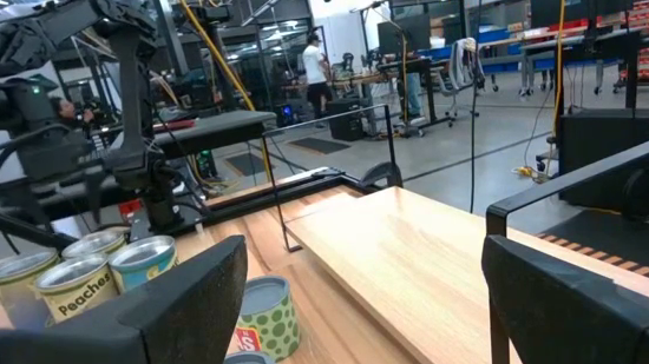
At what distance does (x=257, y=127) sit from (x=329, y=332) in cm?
82.5

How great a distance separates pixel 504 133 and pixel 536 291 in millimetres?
4389

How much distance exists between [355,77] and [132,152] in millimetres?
3956

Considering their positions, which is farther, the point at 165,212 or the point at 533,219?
the point at 533,219

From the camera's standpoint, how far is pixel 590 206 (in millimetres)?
2146

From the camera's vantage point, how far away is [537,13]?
2502mm

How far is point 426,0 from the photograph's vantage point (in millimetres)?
4431

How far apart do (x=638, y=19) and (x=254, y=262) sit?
376.8 centimetres

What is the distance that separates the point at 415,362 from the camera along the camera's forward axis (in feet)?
1.070

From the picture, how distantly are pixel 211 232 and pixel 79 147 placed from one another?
26.3 cm

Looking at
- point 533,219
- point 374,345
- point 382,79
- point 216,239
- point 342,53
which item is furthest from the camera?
point 342,53

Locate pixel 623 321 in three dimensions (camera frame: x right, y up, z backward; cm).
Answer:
(4.9, -2.3, -6.0)

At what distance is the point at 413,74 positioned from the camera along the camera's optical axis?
443.7 cm

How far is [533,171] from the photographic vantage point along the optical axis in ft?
9.272

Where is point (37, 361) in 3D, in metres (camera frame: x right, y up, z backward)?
(-0.030, -0.019, -0.040)

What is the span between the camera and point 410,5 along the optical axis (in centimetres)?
438.0

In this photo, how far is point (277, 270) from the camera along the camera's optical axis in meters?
0.525

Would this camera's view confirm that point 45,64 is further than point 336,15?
No

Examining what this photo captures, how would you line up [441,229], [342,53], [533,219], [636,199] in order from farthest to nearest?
[342,53] → [533,219] → [636,199] → [441,229]

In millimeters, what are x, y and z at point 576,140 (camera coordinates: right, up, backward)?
(1414, 232, -2095)

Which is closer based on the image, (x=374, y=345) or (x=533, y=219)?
(x=374, y=345)

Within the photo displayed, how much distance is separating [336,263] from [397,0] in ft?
15.755

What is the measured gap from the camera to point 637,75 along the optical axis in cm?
229.9
